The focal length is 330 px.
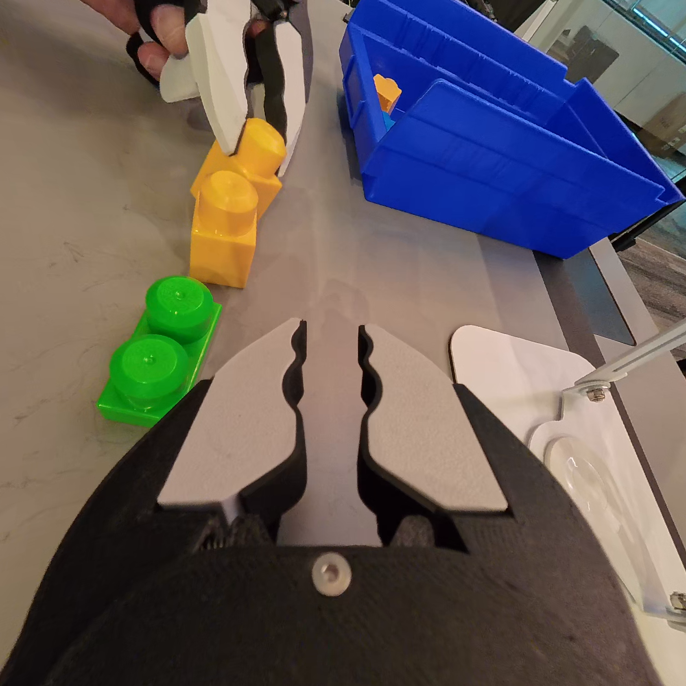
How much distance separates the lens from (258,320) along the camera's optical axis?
0.633 feet

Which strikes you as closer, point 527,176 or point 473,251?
point 527,176

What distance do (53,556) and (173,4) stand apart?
0.252 m

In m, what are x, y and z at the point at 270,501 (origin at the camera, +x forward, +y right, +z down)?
(0.069, -0.016, 0.034)

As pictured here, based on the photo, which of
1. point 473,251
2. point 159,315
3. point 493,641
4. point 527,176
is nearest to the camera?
point 493,641

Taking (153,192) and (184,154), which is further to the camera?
(184,154)

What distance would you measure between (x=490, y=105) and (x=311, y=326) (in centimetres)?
18.2

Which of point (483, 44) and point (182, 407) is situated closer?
point (182, 407)

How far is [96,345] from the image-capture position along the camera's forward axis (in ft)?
0.493

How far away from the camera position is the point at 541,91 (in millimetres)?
413

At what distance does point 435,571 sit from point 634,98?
6554 millimetres

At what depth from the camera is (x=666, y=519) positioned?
0.256 metres

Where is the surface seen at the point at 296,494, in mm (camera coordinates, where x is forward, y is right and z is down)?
(78, -11, 36)

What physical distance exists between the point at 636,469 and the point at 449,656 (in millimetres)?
310

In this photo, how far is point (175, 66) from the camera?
178 millimetres

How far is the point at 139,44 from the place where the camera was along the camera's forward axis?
0.733 ft

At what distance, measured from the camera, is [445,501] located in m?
0.065

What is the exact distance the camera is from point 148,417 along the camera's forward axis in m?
0.129

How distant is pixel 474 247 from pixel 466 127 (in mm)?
123

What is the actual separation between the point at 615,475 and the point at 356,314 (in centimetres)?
22.4

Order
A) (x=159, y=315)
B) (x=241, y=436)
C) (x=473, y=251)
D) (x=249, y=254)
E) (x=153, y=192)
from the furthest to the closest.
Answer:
(x=473, y=251), (x=153, y=192), (x=249, y=254), (x=159, y=315), (x=241, y=436)

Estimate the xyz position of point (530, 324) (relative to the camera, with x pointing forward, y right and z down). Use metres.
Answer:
(0.305, 0.170, -0.017)

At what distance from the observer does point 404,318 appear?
24.3 centimetres
